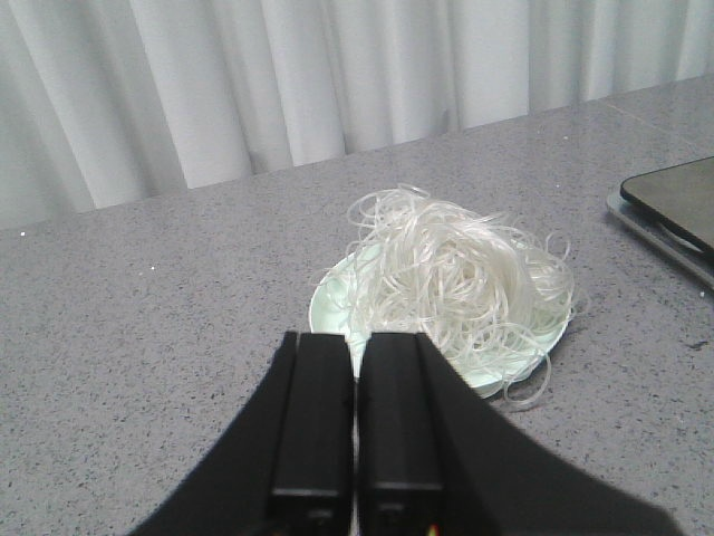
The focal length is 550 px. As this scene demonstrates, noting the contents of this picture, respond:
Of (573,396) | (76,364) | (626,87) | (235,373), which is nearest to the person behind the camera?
(573,396)

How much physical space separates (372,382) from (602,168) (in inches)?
21.07

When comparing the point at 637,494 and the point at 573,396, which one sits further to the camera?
the point at 573,396

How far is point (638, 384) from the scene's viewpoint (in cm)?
32.6

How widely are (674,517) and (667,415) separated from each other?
6.2 cm

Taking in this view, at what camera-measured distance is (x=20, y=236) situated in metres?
0.646

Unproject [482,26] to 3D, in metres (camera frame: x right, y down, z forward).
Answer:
(0.151, -0.263, 0.669)

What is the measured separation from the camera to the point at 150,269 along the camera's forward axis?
0.533m

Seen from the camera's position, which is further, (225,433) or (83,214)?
(83,214)

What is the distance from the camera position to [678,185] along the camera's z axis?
43.6cm

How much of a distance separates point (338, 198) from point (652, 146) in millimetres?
339

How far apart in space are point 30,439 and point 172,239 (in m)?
0.251

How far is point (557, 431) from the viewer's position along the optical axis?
0.308 m

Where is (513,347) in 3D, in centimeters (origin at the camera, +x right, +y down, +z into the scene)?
(9.5, 6.4, 33.6)

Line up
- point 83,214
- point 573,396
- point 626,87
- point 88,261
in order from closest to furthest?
point 573,396 < point 88,261 < point 83,214 < point 626,87

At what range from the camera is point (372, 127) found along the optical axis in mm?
722

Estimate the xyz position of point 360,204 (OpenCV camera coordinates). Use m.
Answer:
(0.003, -0.041, 0.578)

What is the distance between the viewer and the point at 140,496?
0.315 metres

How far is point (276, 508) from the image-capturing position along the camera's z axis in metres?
0.072

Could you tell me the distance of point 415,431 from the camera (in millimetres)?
86

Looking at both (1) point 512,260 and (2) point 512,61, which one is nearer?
(1) point 512,260

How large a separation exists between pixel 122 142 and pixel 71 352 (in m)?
0.310

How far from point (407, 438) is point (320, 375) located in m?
0.021
